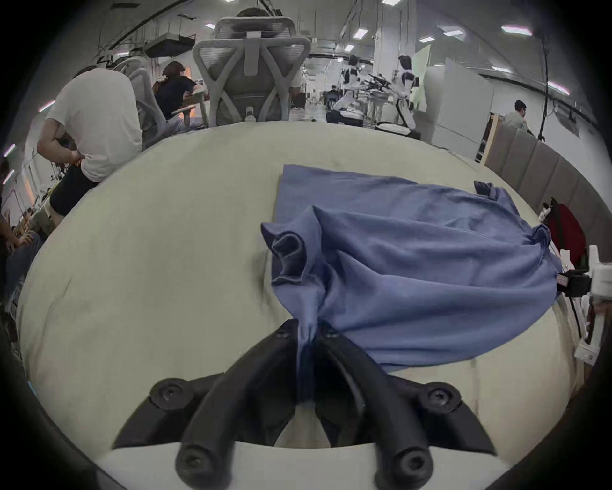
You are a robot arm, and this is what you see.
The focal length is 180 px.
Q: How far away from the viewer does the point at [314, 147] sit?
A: Approximately 39.2 cm.
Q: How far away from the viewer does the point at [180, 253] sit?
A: Approximately 15.3 cm.
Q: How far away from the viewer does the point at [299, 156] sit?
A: Approximately 34.6 cm.
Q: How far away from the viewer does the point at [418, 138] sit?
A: Approximately 209.4 cm.
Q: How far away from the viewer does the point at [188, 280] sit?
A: Approximately 13.3 cm.
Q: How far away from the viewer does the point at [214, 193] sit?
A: Approximately 23.2 cm.
